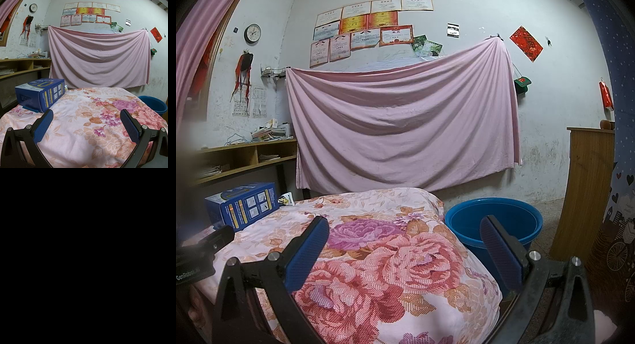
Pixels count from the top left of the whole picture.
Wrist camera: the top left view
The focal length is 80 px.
<question>Is the point at 99,112 less than 40 centimetres out from the lens? Reply YES or NO.</question>
<answer>YES</answer>
<question>Quick one: depth of the blue box located at 40,95 in centimeters?</question>
<answer>19.8 centimetres</answer>
<question>How far from the pink sheet located at 98,58 is the table located at 72,129 in centimeters?</question>
<answer>117.3 centimetres</answer>
<question>Looking at this photo, what's the depth of the pink sheet located at 98,58 in centimeters?</question>
<answer>118.5 centimetres</answer>
<question>Would you say the table located at 72,129 lies more than 20 centimetres from where the camera is? Reply YES or NO.</question>
<answer>NO</answer>
<question>What's the as-the-crow-flies distance from the point at 51,116 to the point at 119,34 in centimeters?</question>
<answer>145.4 centimetres</answer>
<question>Find the distance between the point at 119,34 and the camera. I need it in centimeters.</question>
<answer>105.5 centimetres</answer>
